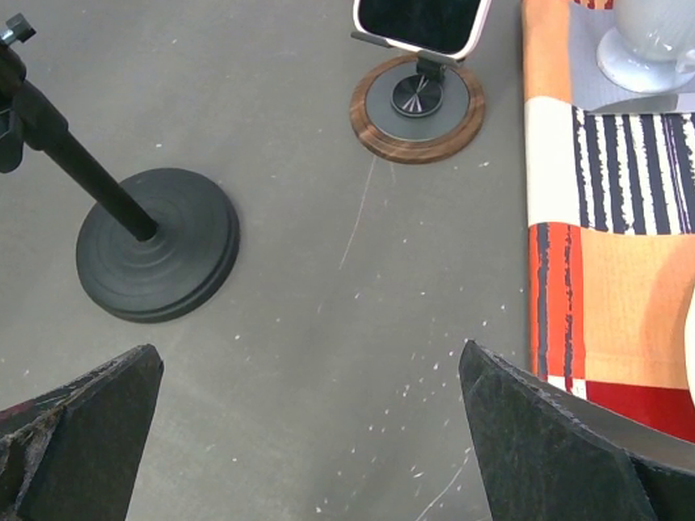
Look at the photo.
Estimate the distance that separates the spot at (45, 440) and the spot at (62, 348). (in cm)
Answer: approximately 27.8cm
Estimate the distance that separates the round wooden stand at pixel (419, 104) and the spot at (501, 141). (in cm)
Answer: approximately 6.1cm
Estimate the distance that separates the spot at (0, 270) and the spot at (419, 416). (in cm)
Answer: approximately 30.7cm
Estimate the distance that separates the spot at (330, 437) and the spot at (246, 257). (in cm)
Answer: approximately 12.8cm
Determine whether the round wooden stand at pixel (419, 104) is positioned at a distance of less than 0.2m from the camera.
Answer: no
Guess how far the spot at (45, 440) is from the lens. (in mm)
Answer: approximately 83mm
